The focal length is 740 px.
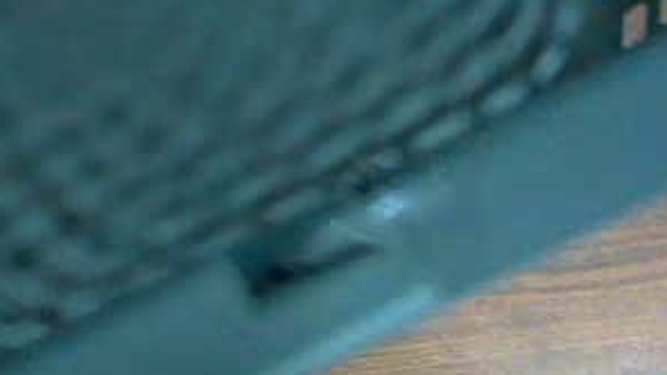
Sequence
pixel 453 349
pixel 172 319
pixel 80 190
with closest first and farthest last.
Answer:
pixel 172 319, pixel 80 190, pixel 453 349

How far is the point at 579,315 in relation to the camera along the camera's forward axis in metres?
0.38

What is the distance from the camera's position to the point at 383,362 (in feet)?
1.16

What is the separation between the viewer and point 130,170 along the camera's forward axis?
1.080ft

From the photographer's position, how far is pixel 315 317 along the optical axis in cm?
7.6

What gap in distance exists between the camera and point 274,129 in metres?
0.35

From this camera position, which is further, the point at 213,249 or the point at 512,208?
the point at 213,249

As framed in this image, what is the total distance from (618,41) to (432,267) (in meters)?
0.32

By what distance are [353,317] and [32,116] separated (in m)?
0.29

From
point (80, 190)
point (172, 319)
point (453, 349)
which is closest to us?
point (172, 319)

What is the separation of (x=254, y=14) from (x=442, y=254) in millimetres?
296

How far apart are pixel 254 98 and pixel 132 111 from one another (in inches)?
2.25

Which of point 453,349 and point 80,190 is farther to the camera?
point 453,349

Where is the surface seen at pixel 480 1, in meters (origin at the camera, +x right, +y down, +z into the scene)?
(0.067, -0.087, 0.382)

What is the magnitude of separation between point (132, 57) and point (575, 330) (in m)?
0.25

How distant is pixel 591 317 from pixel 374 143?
0.14 metres

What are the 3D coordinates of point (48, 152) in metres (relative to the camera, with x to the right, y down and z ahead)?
(-0.130, -0.017, 0.325)

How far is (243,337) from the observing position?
2.92 inches

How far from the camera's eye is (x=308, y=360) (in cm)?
7.5

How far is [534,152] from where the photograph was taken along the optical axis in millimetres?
89

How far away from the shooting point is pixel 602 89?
9.3 cm

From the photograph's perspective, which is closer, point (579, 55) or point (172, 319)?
point (172, 319)

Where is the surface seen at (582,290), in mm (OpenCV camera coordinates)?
(118, 51, 382)
